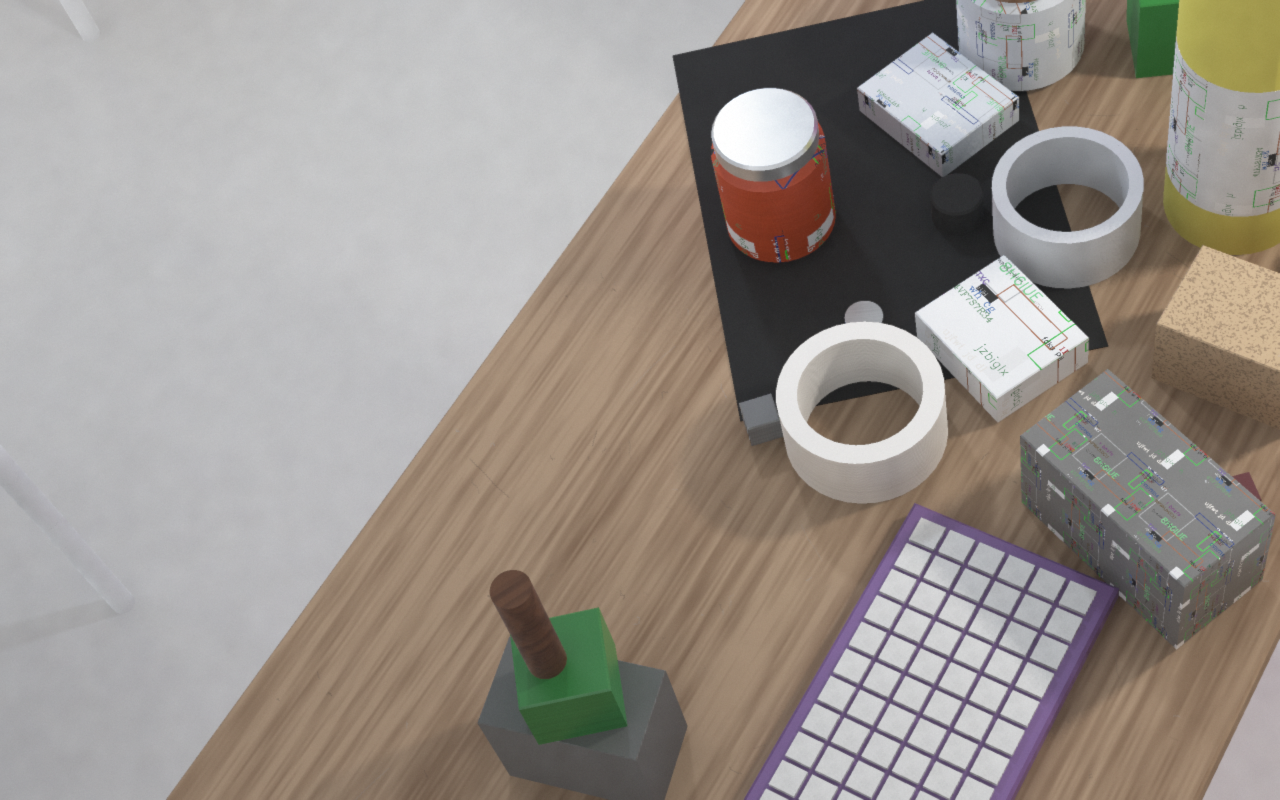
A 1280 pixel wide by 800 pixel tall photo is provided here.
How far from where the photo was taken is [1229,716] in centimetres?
106.2

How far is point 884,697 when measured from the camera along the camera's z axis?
1089mm

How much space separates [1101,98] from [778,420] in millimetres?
336

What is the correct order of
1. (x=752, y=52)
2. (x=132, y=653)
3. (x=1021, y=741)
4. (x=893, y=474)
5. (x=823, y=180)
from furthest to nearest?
(x=132, y=653) > (x=752, y=52) > (x=823, y=180) > (x=893, y=474) > (x=1021, y=741)

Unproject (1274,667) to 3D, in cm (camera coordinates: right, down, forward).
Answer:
(67.4, 28.4, 204.3)

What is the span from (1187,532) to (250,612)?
1487 millimetres

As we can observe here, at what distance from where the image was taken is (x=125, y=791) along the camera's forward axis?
2.204 metres

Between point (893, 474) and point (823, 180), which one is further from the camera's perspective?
point (823, 180)

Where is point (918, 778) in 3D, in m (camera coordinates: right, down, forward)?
(0.153, 0.208, 1.056)

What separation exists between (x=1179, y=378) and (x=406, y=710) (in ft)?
1.666

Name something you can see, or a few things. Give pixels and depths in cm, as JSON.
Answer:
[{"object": "coin", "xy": [864, 312], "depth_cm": 124.5}]

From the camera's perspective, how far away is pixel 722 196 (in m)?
1.248

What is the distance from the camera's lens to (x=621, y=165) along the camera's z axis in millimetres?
2575

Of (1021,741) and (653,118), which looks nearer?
(1021,741)

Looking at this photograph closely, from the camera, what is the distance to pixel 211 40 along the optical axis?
284.2cm

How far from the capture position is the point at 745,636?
114.0 cm

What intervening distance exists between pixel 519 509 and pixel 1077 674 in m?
0.358

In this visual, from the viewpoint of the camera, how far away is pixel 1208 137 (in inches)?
44.93
